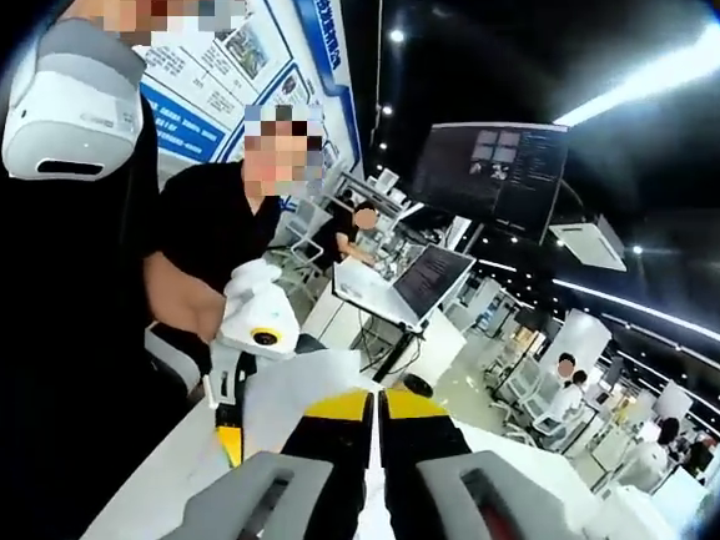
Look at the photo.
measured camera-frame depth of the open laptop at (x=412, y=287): 0.87 metres.
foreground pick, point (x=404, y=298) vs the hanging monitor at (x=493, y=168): The hanging monitor at (x=493, y=168).
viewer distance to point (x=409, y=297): 0.83 metres.
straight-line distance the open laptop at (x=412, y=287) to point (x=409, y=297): 0.05 metres.
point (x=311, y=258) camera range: 2.71 metres.
